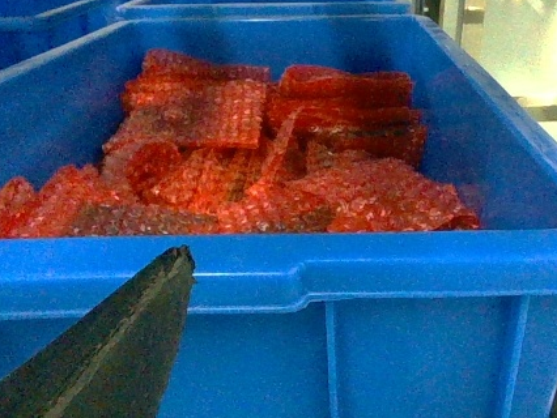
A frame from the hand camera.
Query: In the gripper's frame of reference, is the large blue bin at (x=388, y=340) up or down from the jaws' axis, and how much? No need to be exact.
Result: Move the gripper 9cm down.
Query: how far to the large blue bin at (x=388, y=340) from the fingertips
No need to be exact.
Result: Distance is 10cm.
